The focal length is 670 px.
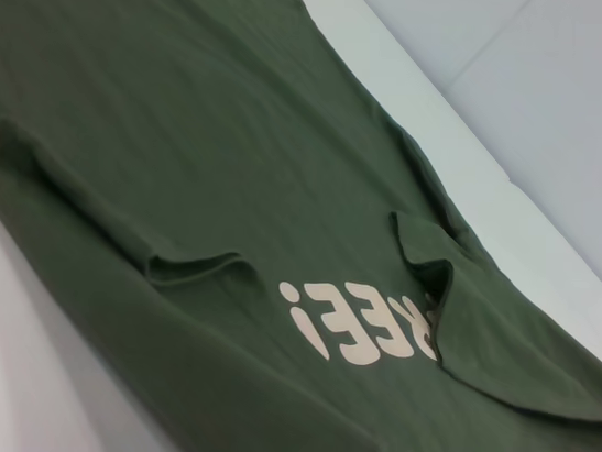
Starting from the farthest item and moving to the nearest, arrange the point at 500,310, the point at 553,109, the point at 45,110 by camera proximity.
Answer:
the point at 553,109
the point at 500,310
the point at 45,110

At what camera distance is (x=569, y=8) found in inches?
37.54

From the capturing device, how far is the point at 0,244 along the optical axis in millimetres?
255

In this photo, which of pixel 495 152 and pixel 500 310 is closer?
pixel 500 310

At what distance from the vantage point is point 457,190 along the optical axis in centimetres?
72.9

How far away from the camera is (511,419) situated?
426mm

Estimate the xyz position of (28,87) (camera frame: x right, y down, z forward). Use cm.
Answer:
(-13.6, -6.9, 33.4)

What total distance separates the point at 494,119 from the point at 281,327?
768 mm

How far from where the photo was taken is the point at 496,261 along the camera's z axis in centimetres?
64.9

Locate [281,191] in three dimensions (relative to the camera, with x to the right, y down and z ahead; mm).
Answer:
(-13, -22, 439)

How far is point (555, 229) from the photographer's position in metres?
0.915

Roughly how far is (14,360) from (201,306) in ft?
0.304

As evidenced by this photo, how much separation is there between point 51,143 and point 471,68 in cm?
84.3

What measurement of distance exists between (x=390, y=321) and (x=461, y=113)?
0.699 metres

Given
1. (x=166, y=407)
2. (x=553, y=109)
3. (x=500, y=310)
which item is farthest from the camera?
(x=553, y=109)

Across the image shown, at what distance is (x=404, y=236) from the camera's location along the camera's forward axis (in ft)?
1.662

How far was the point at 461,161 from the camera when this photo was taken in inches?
33.17

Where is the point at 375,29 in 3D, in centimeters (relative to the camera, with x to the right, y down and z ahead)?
(11.9, -31.5, 107.4)

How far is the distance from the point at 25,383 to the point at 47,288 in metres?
0.043

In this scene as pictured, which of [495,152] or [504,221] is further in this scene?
[495,152]

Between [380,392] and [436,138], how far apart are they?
0.540 meters

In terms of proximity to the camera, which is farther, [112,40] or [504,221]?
[504,221]

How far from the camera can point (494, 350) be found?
465 millimetres
